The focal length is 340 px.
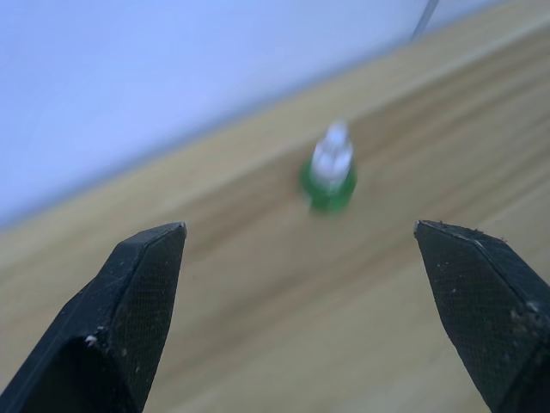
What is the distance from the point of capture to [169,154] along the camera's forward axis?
299 millimetres

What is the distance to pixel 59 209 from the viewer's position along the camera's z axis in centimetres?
28.1

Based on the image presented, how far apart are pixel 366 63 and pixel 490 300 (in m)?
0.322

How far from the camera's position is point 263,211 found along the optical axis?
11.01 inches

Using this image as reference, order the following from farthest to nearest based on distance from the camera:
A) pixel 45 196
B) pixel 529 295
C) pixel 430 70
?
pixel 430 70 → pixel 45 196 → pixel 529 295

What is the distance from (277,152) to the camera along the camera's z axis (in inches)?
12.05

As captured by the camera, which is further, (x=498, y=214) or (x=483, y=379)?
(x=498, y=214)

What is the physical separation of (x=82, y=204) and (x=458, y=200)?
0.315 meters

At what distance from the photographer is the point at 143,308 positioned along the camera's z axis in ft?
0.228

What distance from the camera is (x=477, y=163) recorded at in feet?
0.948

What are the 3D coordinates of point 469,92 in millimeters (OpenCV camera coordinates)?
(189, -109, 323)

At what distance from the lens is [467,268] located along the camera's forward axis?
7.6 cm

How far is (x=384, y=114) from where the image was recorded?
12.51 inches

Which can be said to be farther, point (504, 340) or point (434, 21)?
point (434, 21)

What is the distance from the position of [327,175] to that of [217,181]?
10.8cm

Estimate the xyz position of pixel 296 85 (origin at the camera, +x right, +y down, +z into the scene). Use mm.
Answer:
(20, -111, 312)

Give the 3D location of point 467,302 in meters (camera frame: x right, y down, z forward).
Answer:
(0.043, 0.022, 0.075)

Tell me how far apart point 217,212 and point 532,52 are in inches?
14.00

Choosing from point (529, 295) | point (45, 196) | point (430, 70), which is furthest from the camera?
point (430, 70)

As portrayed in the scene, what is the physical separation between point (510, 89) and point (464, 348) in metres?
0.341

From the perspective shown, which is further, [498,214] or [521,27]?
[521,27]

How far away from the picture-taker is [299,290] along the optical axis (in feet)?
0.819

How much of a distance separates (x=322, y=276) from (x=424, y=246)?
0.525 ft
